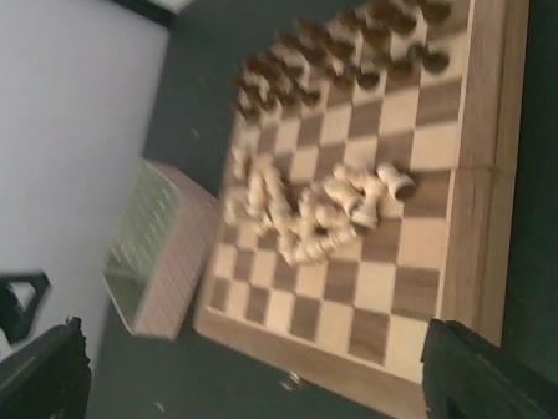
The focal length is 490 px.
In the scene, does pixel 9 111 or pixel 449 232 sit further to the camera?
pixel 9 111

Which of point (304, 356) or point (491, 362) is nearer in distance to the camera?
point (491, 362)

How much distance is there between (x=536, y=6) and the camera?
0.973 ft

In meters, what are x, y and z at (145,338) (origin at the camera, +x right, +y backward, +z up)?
(-0.173, -0.628, -0.166)

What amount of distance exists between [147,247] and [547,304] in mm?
535

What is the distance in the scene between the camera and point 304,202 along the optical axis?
36.7cm

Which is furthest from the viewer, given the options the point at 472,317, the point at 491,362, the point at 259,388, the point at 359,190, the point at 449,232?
the point at 259,388

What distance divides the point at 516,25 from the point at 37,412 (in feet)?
1.024

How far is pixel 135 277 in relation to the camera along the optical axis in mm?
689

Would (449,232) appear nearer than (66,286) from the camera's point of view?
Yes

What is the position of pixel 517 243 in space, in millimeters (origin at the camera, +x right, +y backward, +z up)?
(130, -277, -18)

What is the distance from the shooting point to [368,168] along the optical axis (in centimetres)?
34.3

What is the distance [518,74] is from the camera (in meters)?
0.289

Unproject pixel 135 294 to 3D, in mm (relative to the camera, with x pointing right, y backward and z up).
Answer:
(-192, -646, -114)

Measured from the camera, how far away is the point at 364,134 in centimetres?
35.3

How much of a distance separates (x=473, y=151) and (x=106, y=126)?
0.710m

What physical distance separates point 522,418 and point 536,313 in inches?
8.79

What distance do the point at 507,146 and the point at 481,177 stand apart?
2.4 centimetres

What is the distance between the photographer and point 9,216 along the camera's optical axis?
0.746m

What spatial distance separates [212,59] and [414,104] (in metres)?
0.411

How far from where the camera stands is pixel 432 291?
0.283 m

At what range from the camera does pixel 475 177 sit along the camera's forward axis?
0.906 feet

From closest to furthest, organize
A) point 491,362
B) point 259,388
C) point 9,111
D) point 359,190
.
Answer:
point 491,362, point 359,190, point 259,388, point 9,111
